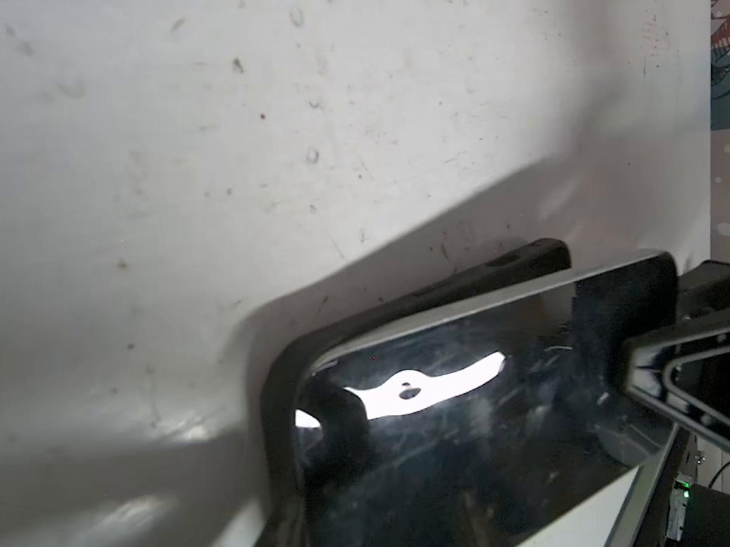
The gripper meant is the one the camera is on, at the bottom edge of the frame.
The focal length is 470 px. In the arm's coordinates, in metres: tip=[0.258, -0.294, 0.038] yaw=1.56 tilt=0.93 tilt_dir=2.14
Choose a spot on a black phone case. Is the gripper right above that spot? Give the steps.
Black phone case: at (282, 419)
Where the gripper would land: (340, 502)
Offset right in the picture ≈ -0.010 m
Offset up in the picture ≈ 0.018 m
Picture right, in the arm's axes = (cos(yaw), sin(yaw)) = (cos(1.56), sin(1.56)) = (0.011, 1.000)
Picture up, in the arm's axes = (-sin(yaw), cos(yaw)) = (-1.000, 0.011)
Move = offset right × picture right + offset up × picture up = -0.010 × (0.011, 1.000) + 0.018 × (-1.000, 0.011) = (-0.018, -0.010) m
Goal = tip + move = (0.258, -0.294) + (-0.018, -0.010) = (0.240, -0.304) m
Length of the move = √((-0.018)² + (-0.010)²) = 0.021 m
Lined up (within 0.02 m)? 0.021 ≥ 0.02, so no
